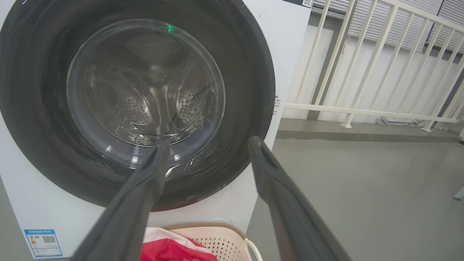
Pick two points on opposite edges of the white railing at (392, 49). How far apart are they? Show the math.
True size ≈ 92.2 cm
Edges: (375, 115), (405, 3)
Size in the image = √((405 - 375)² + (115 - 3)²) = 116 px
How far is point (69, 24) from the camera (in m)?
0.299
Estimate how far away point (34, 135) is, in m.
0.347
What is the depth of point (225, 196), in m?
0.549
